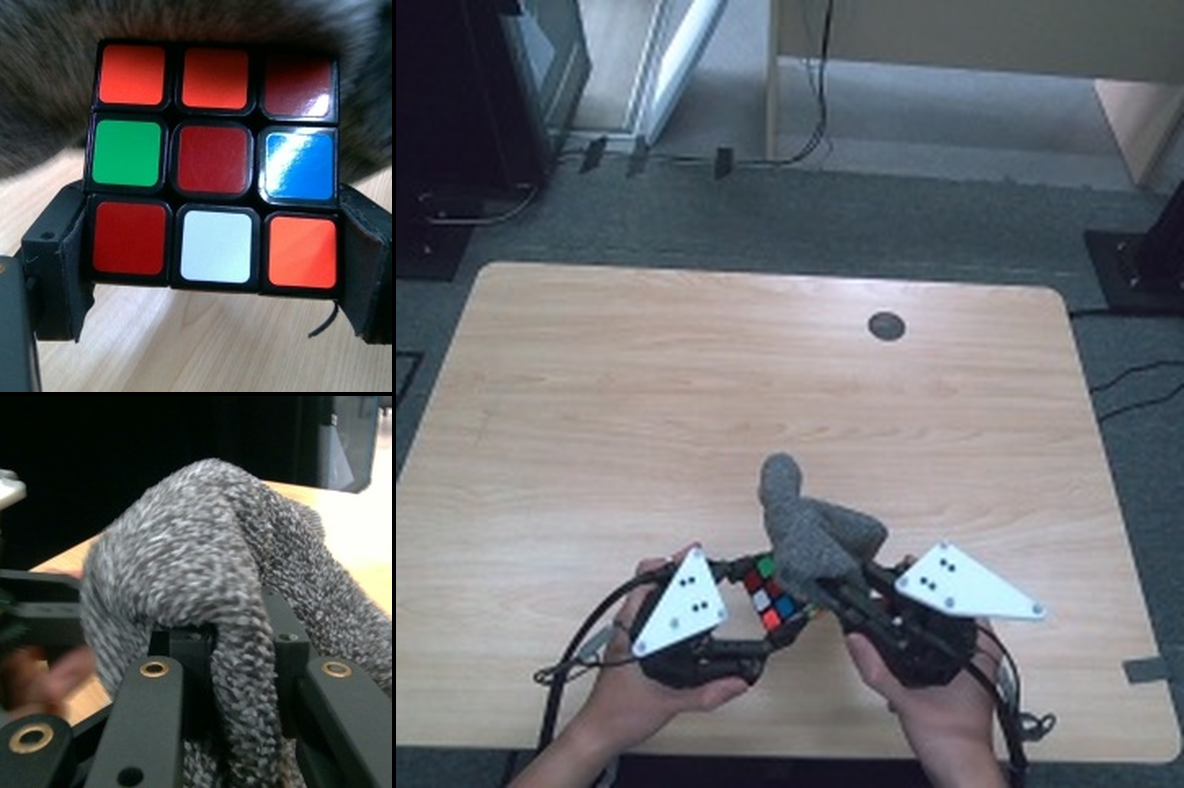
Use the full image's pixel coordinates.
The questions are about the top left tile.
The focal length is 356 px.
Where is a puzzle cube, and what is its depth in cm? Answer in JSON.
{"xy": [214, 164], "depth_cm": 8.5}
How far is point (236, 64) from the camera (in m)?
0.086
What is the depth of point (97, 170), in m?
0.086
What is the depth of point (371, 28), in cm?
9.5
